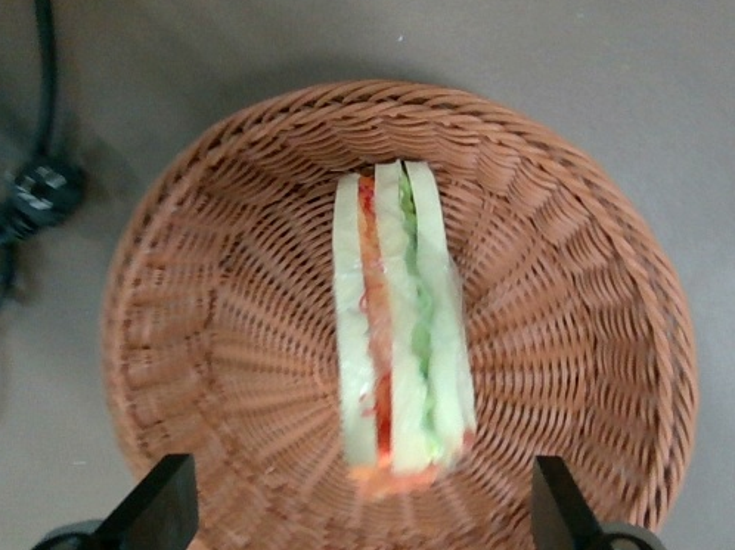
Operator: Point to the basket.
Robot: (223, 303)
Operator: Could you work out the distance between pixel (617, 378) and pixel (725, 485)? In inches, please. Round it. Spell it out.
Robot: Four inches
